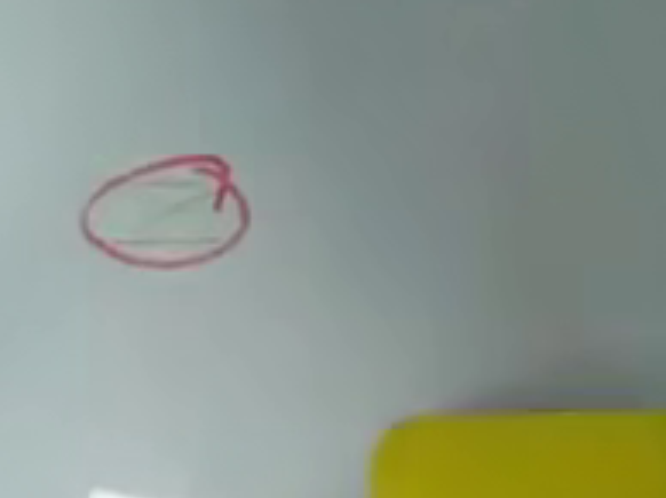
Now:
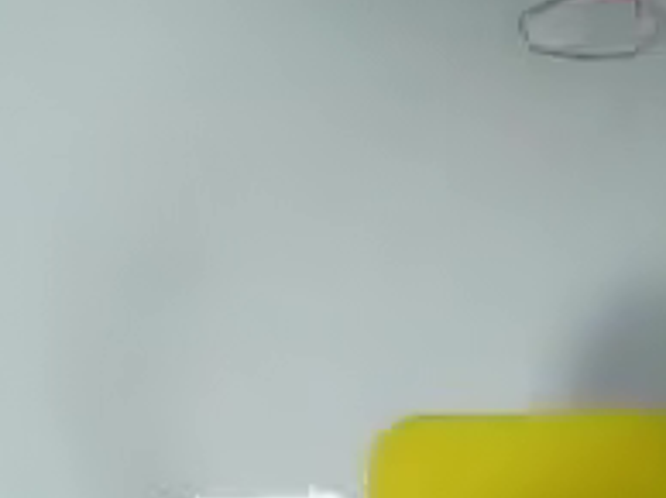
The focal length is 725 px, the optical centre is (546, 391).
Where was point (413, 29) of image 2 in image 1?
out of view
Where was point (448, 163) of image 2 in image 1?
out of view
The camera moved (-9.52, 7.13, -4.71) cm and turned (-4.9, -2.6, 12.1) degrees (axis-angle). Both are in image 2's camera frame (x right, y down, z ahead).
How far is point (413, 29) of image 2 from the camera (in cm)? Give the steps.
Same point in image 1: out of view, so can't triangulate
Depth ≈ 18.1 cm
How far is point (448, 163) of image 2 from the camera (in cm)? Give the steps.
Same point in image 1: out of view, so can't triangulate
Depth ≈ 18.1 cm
